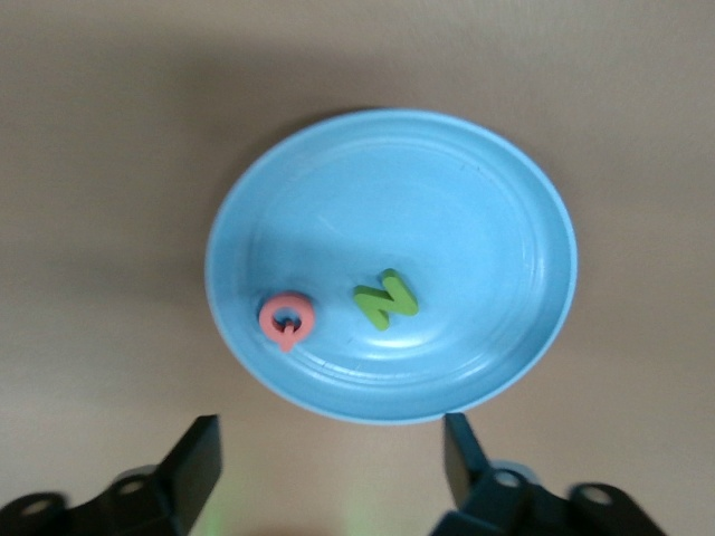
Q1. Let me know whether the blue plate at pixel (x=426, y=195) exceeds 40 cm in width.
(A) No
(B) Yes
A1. (A) No

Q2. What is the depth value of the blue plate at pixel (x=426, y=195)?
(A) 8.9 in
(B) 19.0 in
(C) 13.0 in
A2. (A) 8.9 in

